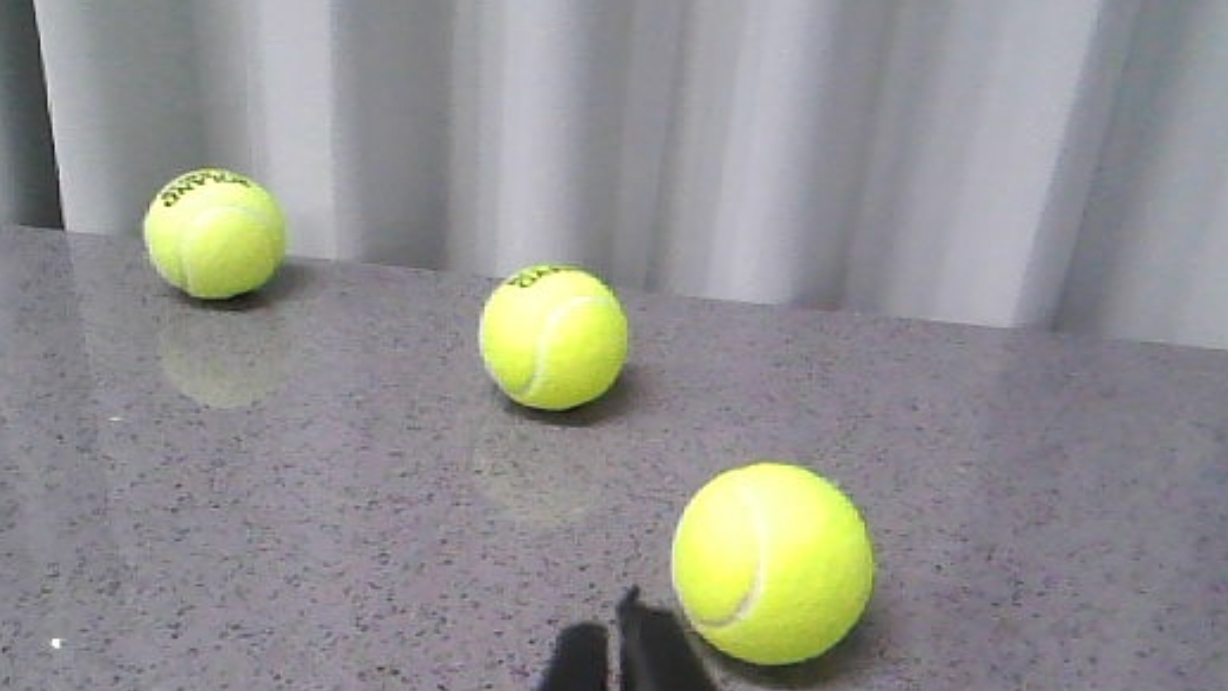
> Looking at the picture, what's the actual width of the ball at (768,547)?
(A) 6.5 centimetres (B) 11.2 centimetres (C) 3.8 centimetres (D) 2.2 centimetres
A
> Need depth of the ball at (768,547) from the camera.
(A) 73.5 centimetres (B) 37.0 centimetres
B
